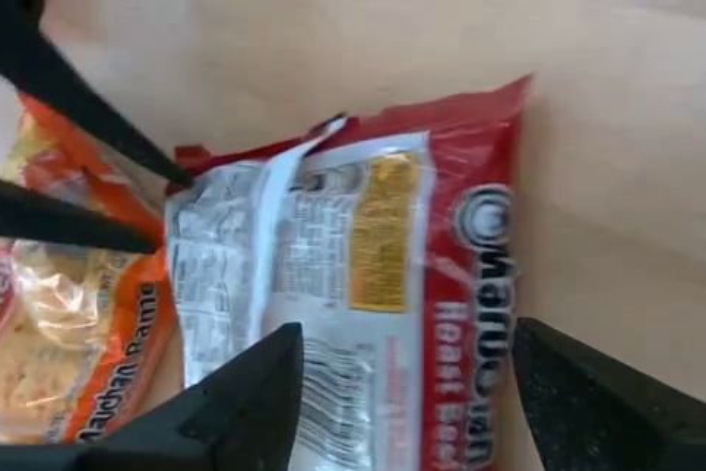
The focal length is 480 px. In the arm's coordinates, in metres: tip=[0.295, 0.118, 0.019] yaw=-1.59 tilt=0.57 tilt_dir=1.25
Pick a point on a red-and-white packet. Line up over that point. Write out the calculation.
Red-and-white packet: pixel (338, 227)
Where the gripper would land: (409, 345)
Gap right in the image ~ -0.019 m
Gap up in the image ~ 0.026 m
Image right, in the arm's axes = (cos(yaw), sin(yaw)) = (cos(-1.59), sin(-1.59)) = (-0.019, -1.000)
Image up, in the arm's axes = (-sin(yaw), cos(yaw)) = (1.000, -0.019)
Move = gap right * image right + gap up * image up = -0.019 * (-0.019, -1.000) + 0.026 * (1.000, -0.019) = (0.026, 0.019) m
Target = tip + move = (0.295, 0.118) + (0.026, 0.019) = (0.321, 0.137) m
Distance to move = sqrt(0.026**2 + 0.019**2) = 0.032 m
Lined up already (within 0.02 m)? 0.032 >= 0.02, so no
